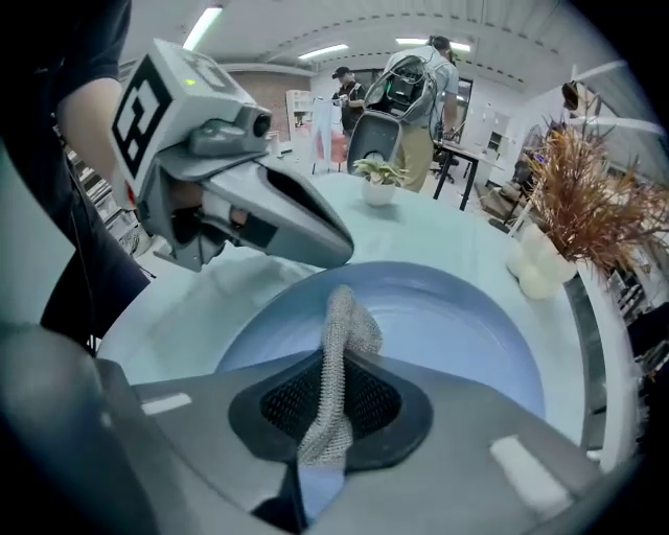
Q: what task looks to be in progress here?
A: Handling a cloth over a dish with two grippers, maybe wiping it.
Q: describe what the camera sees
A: A gripper holds a grey knitted cloth over a blue round dish on a pale table, with a second hand-held gripper beside it, plants on the table and people in the room behind.
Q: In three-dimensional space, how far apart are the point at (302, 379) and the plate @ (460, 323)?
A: Straight-line distance, the point at (302, 379) to the plate @ (460, 323): 13.8 centimeters.
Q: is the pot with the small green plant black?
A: No, the pot is white.
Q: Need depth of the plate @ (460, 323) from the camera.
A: The range from the camera to the plate @ (460, 323) is 11.5 centimeters.
